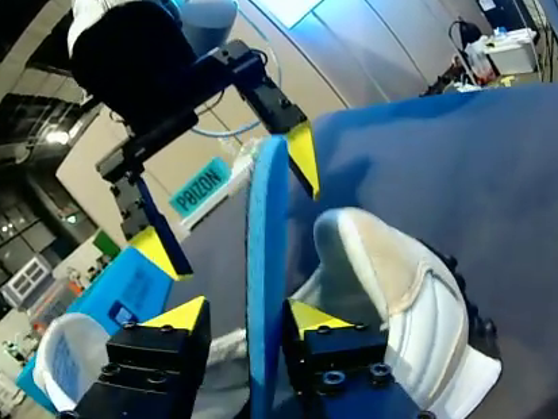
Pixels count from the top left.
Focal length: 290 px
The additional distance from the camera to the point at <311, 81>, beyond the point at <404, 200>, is 167 centimeters.
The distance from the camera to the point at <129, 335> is 8 centimeters.
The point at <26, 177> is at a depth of 600 centimeters.
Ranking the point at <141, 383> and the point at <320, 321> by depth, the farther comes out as the point at <320, 321>.
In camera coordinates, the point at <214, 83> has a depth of 17 centimeters.
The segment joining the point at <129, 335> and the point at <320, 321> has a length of 7 centimeters.
